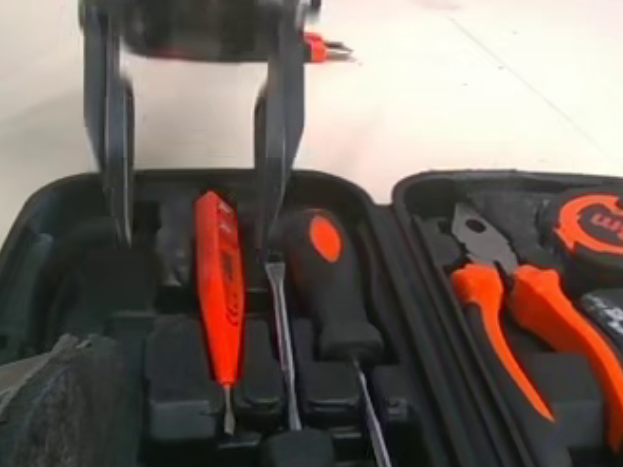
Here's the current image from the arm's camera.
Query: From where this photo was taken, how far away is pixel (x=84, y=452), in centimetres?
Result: Roughly 8.2 centimetres from the viewpoint.
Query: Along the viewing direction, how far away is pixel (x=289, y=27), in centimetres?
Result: I'd say 24.1 centimetres.
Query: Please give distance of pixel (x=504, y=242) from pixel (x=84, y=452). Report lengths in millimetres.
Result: About 260 millimetres apart.
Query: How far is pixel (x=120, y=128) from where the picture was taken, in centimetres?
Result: I'd say 24.3 centimetres.
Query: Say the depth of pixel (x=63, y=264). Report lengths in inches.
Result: 11.6 inches or so.
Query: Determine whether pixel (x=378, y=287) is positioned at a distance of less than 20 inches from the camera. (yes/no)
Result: yes
